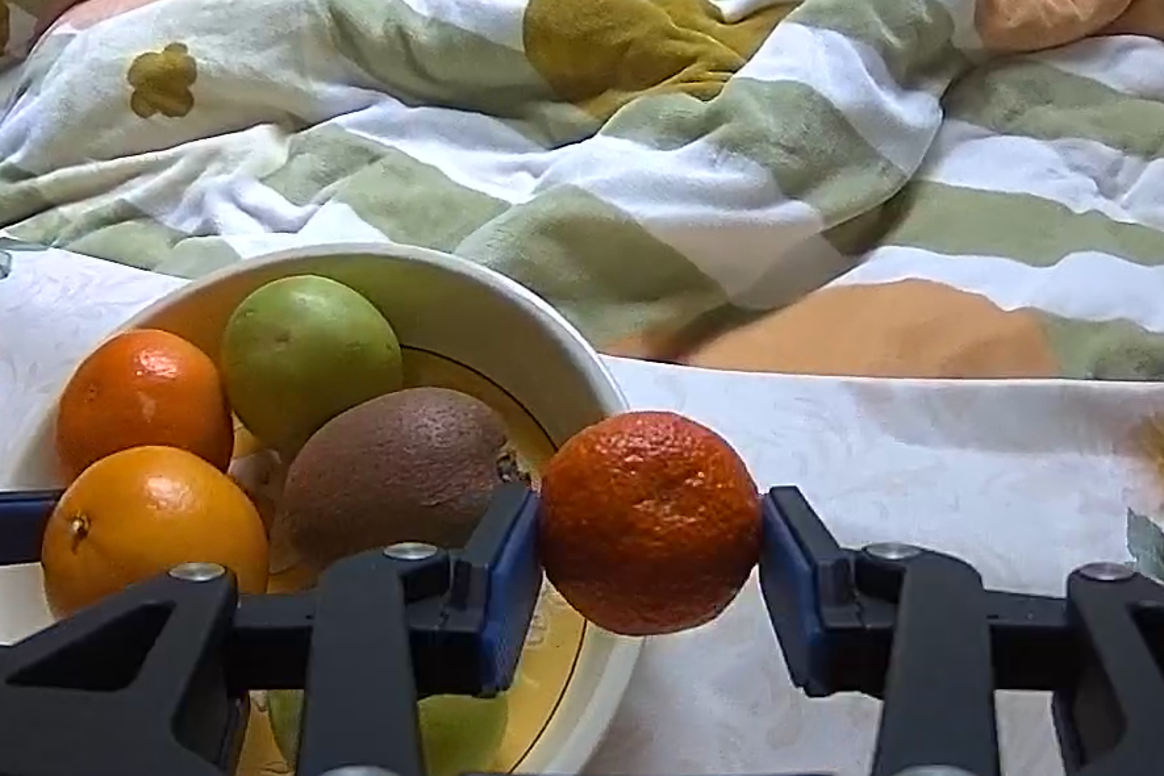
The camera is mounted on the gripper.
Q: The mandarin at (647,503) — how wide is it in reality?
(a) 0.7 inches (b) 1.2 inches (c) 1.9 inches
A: (b)
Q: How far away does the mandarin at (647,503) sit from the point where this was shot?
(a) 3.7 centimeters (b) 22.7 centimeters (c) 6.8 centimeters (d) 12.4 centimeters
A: (d)
